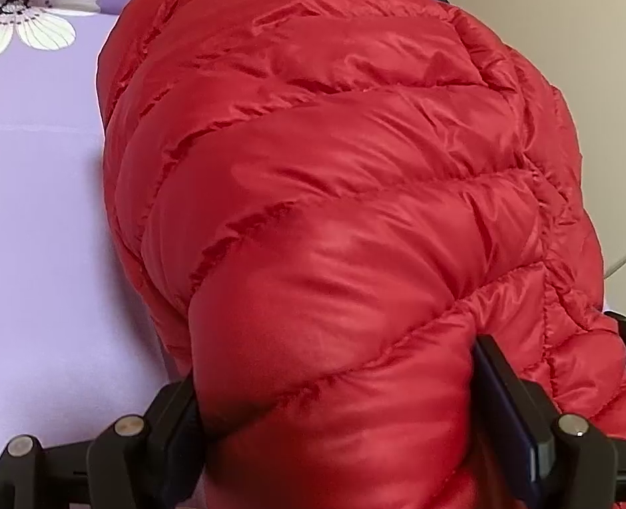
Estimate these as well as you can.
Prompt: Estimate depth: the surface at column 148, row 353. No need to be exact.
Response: I'd say 215 millimetres.

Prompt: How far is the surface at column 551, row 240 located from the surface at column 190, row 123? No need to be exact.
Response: Around 115 millimetres.

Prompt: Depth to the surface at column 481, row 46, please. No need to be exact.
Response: 124 millimetres.

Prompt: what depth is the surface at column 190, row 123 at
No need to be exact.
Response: Estimated at 101 millimetres.

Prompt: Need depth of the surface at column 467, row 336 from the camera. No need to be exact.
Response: Approximately 94 millimetres.

